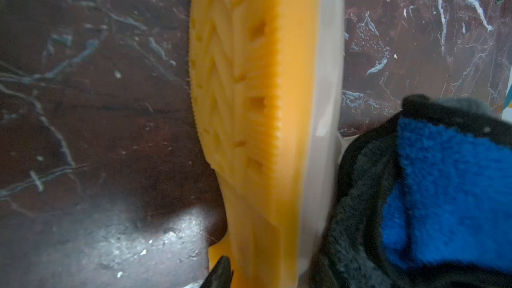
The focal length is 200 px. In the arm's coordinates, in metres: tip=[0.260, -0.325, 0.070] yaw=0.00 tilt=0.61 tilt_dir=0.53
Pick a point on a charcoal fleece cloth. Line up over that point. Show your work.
Charcoal fleece cloth: at (467, 207)
Spot straight below the gripper: (272, 263)
Gap right in the picture ≈ 0.039 m
Gap up in the picture ≈ 0.039 m
Picture right, in the arm's axes = (cos(yaw), sin(yaw)) = (cos(0.00), sin(0.00)) = (1.000, 0.000)
Picture up, in the arm's axes = (-sin(yaw), cos(yaw)) = (0.000, 1.000)
Move = gap right × picture right + gap up × picture up = 0.039 × (1.000, 0.000) + 0.039 × (0.000, 1.000) = (0.039, 0.039) m
Target = tip + move = (0.260, -0.325) + (0.039, 0.039) = (0.299, -0.286) m
Length of the move = √(0.039² + 0.039²) = 0.055 m
Lined up before the move (within 0.02 m)? 0.055 ≥ 0.02, so no
